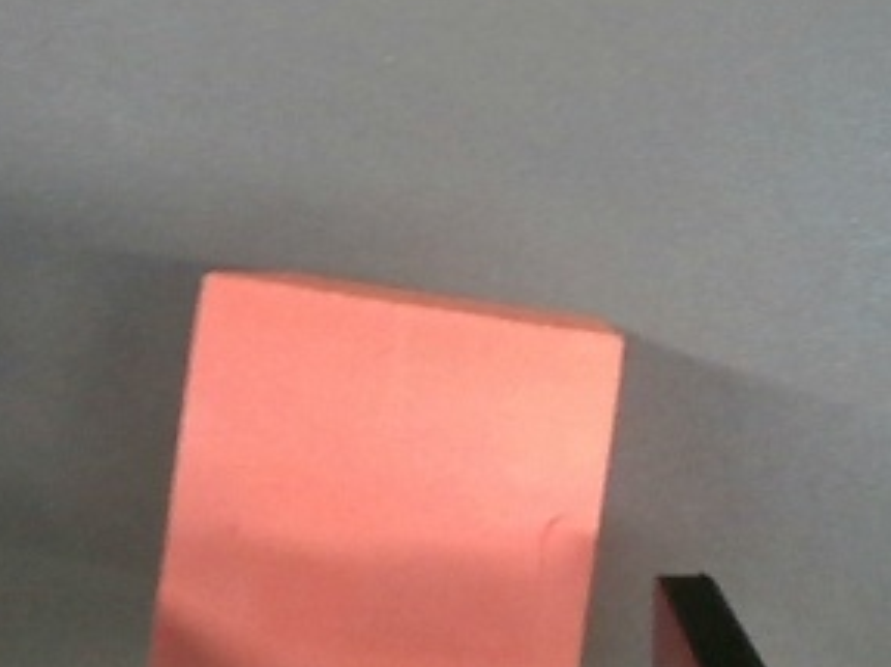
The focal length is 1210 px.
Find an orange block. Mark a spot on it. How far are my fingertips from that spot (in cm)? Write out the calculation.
Where the fingertips would meet: at (304, 597), depth ≈ 16.4 cm
Orange block: at (386, 510), depth ≈ 16.2 cm
Ahead = object depth - fingertip depth = 16.2 - 16.4 = -0.2 cm
Right of the fingertips ≈ 1.1 cm
Down from the fingertips ≈ -1.2 cm
Straight-line distance = sqrt(ahead^2 + right^2 + down^2) = sqrt((-0.2)^2 + 1.1^2 + (-1.2)^2) = 1.6 cm
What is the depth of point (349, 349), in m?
0.17
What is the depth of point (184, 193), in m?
0.23
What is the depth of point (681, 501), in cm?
21.5
